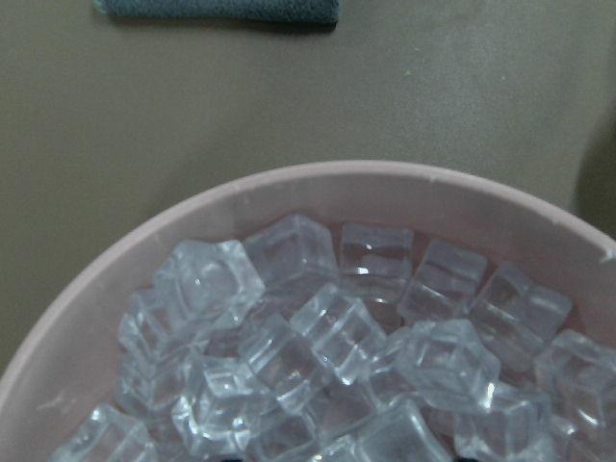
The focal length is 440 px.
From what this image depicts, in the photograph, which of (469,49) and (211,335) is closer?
(211,335)

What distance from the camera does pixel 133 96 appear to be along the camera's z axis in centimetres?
22.3

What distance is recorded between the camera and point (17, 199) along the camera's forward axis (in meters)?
0.22

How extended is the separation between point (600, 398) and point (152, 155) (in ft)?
0.67

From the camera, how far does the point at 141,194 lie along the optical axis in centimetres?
21.7

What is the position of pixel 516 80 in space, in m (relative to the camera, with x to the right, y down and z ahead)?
(0.103, -0.074, 0.221)

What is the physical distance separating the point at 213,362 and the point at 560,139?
191 mm

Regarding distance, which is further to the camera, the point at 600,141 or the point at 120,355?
the point at 600,141

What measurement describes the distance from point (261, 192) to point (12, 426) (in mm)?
89

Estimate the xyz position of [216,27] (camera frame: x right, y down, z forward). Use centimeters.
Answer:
(-4.7, -10.3, 22.7)

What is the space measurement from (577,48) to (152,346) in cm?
23.8

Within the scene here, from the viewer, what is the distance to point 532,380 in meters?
0.14

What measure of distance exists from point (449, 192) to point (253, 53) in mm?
146

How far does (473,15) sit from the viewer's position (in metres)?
0.23

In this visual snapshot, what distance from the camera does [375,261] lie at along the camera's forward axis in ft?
0.50

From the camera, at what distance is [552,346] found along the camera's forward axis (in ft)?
0.45

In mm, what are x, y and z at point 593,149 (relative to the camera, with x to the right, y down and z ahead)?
(138, -39, 216)

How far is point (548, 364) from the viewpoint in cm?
13.6

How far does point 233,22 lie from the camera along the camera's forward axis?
22.7 centimetres

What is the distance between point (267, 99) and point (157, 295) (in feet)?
0.41

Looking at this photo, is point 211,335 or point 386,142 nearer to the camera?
point 211,335
